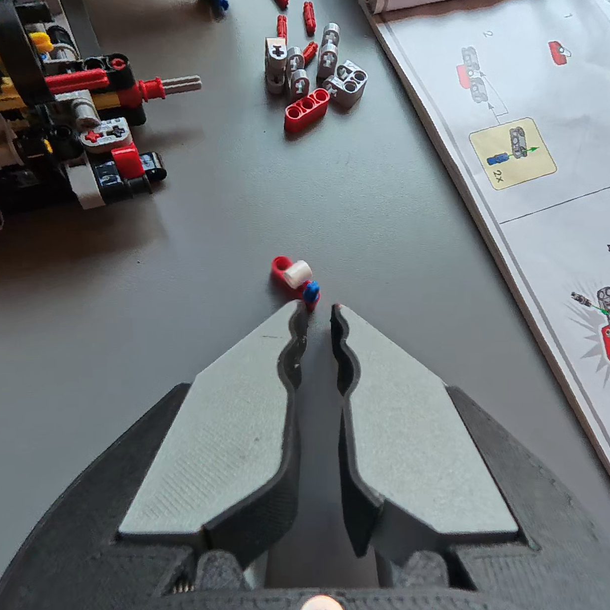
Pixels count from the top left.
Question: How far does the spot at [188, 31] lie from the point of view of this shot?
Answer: The camera is 7.8 inches from the spot at [188, 31].

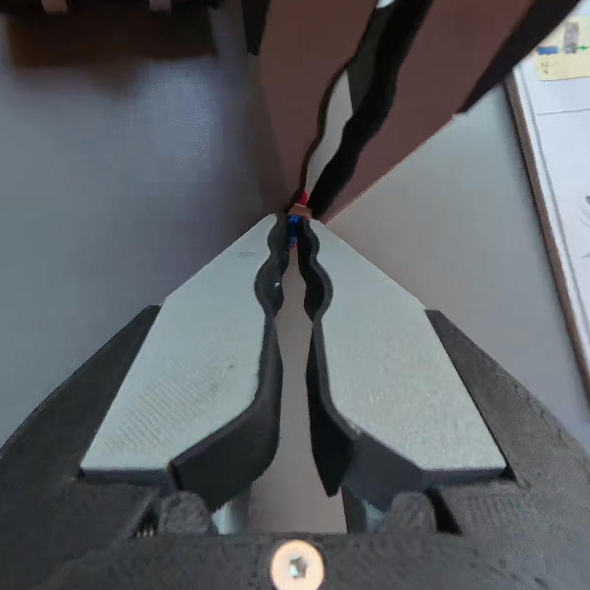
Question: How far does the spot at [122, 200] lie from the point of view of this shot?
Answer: The camera is 6.0 inches from the spot at [122, 200].

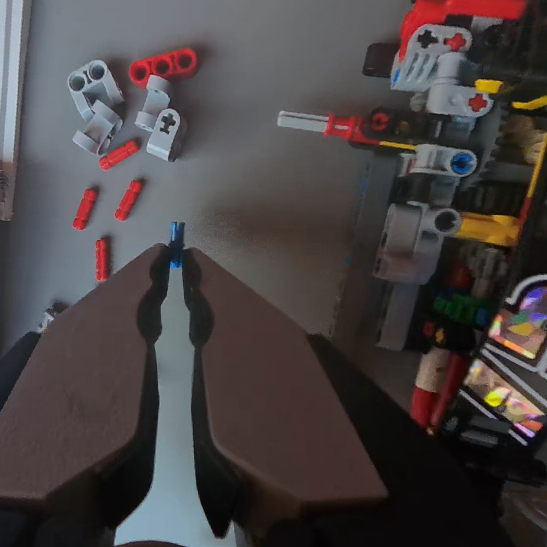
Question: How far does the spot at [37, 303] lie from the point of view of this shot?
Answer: The camera is 6.3 inches from the spot at [37, 303].

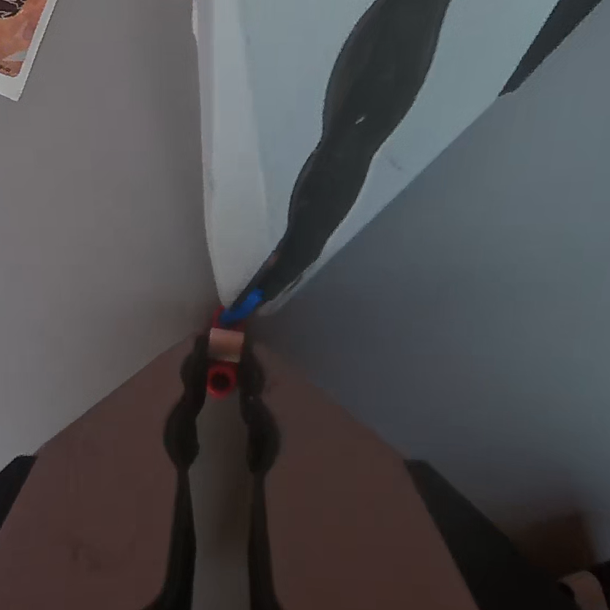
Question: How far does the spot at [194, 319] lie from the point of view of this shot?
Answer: The camera is 6.0 inches from the spot at [194, 319].

